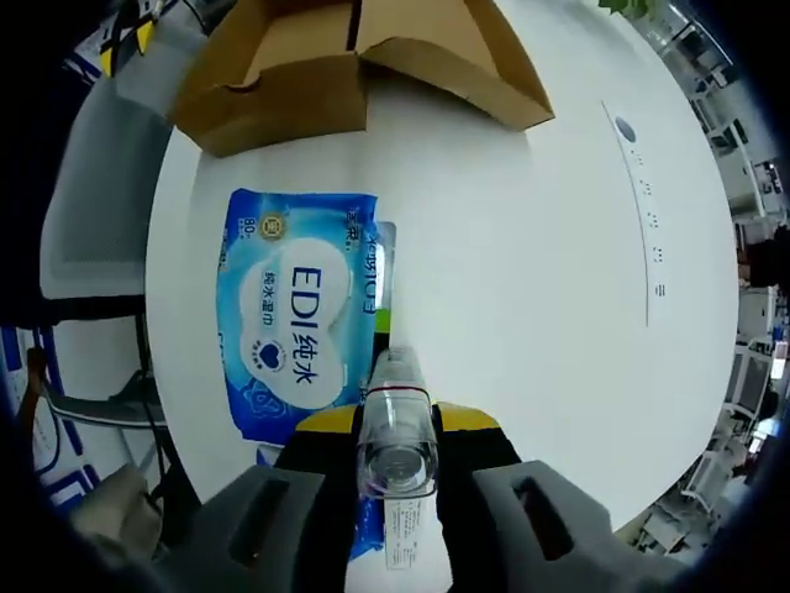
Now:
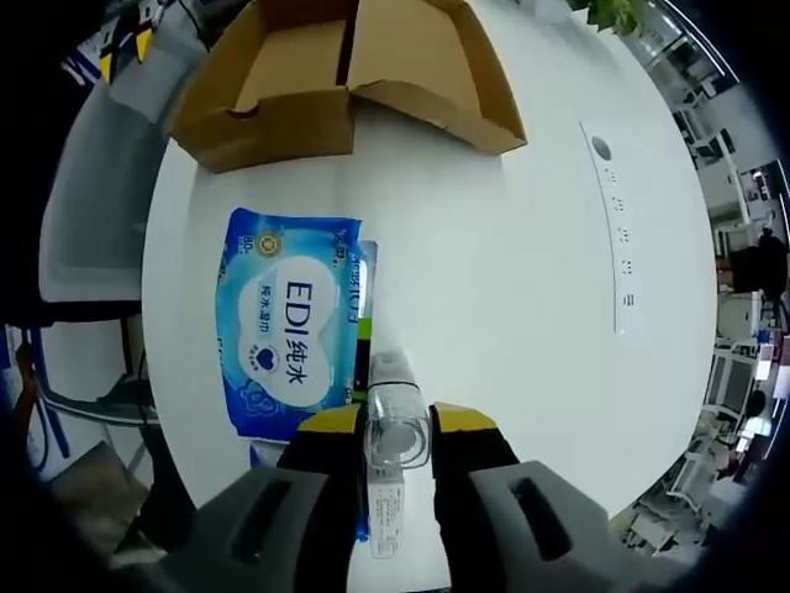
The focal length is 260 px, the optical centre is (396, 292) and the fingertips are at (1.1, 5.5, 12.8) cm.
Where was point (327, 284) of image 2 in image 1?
[339, 269]
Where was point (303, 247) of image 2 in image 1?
[310, 228]
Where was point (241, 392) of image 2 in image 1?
[244, 392]
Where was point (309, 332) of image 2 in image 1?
[318, 325]
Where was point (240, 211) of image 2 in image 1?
[240, 192]
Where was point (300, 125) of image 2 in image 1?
[306, 97]
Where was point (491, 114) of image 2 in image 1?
[512, 81]
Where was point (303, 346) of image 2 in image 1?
[311, 341]
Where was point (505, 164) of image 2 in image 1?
[530, 141]
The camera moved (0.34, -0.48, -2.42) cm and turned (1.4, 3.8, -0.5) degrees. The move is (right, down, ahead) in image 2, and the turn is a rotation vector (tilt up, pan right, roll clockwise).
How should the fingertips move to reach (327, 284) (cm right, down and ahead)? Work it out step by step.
In image 1: (339, 269)
Lens distortion: small
Corrected for the turn = (339, 269) rotated by (-1.4, -3.8, 0.5) degrees = (321, 274)
Parallax in y = 274 - 284 = -10 px
Pixels from centre = 274 - 292 = -18 px
Depth = (focal length * move down - pixels from centre * move ahead) / parallax = (260 * (-0.48) - (-18) * (-2.42)) / (-10) = (-124.8 - 43.56) / (-10) = -168.36 / (-10) = 16.8 cm
Right of the camera = (x - centre x) * depth / focal length = (327 - 396) * 16.8 / 260 = -4.5 cm
Down from the camera = (y - centre y) * depth / focal length = (284 - 292) * 16.8 / 260 = -0.5 cm
Offset = (right, down, depth) - fingertips = (-4.5, -0.5, 16.8) - (1.1, 5.5, 12.8) = (-5.6, -6.0, 4.0) cm
Would closing now pinch that exact spot? no
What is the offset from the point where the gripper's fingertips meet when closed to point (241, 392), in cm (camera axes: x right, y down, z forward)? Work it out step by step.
In image 1: (244, 392)
Lens distortion: too large to triangulate
Estimated depth ~ 16.6 cm
Right of the camera ~ -12.1 cm
Down from the camera ~ 7.8 cm
Offset = (right, down, depth) - fingertips = (-12.1, 7.8, 16.6) - (1.1, 5.5, 12.8) = (-13.2, 2.3, 3.8) cm
Would closing now pinch that exact spot? no
